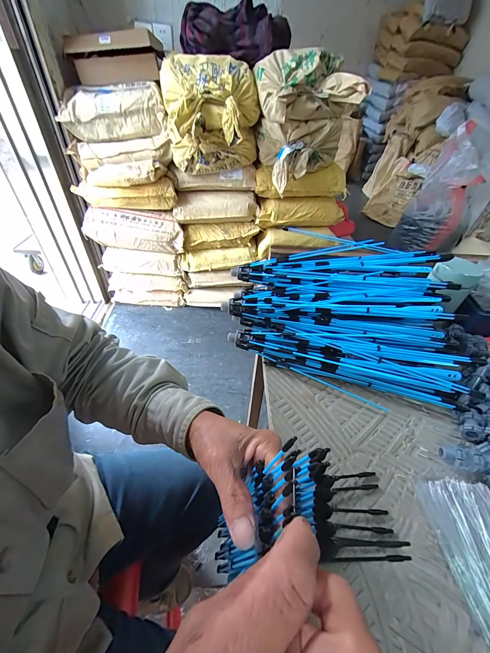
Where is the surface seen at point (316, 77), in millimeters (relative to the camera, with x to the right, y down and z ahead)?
(250, -872, 933)

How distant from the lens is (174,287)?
1501 millimetres

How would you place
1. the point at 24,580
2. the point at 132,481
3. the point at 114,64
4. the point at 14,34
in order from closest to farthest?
the point at 24,580
the point at 132,481
the point at 14,34
the point at 114,64

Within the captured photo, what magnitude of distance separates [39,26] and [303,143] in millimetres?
957

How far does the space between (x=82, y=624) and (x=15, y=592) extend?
0.539 feet

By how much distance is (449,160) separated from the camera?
1.803 metres

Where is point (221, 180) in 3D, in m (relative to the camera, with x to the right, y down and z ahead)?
(-0.104, -0.656, 1.200)

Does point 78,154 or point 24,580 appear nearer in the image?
point 24,580

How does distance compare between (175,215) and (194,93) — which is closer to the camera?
(194,93)

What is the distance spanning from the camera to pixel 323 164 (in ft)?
3.846

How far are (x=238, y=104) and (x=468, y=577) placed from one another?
1328 millimetres

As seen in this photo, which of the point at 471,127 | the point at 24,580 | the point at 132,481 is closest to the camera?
the point at 24,580

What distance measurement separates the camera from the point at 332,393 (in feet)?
1.186

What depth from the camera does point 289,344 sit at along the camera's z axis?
14.74 inches

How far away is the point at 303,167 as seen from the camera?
1.102 meters

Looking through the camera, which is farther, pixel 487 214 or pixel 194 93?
pixel 487 214

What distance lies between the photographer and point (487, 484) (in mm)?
285

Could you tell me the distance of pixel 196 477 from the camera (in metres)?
0.474

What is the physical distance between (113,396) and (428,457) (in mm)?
363

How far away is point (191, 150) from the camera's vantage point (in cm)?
107.2

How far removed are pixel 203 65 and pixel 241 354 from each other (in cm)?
115.8

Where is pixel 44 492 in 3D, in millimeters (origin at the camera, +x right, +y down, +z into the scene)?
(-169, 141, 225)

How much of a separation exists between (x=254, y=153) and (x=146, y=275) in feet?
2.626
